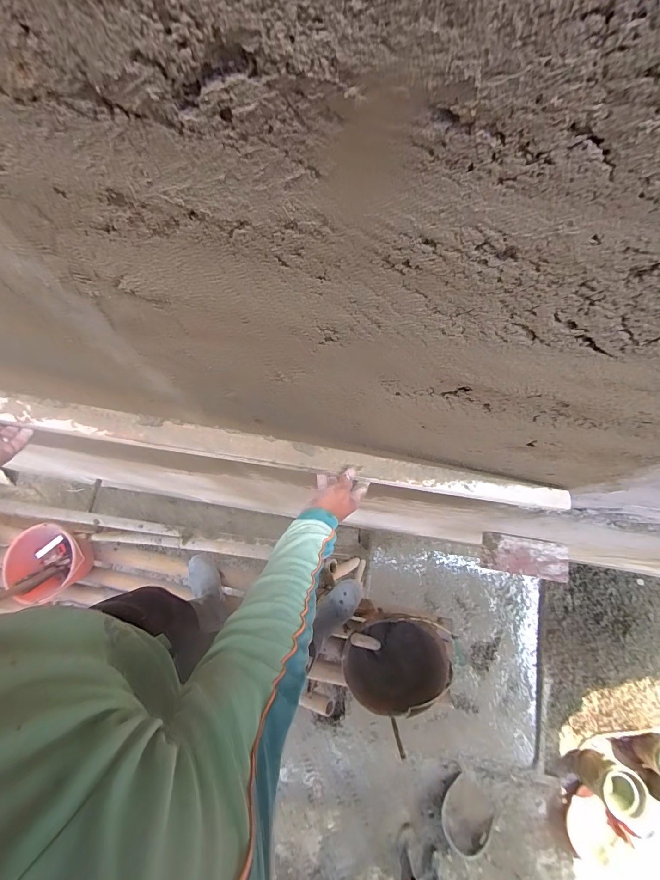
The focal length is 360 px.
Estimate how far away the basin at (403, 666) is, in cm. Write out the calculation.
Edge pixels: (342, 666), (451, 666)
Physical size ≈ 32.5 cm
Size in the image = 451 − 342 = 109 px
Distance from the camera = focal length × physical size / size in the image = 360 × 32.5 / 109 = 107.3 cm
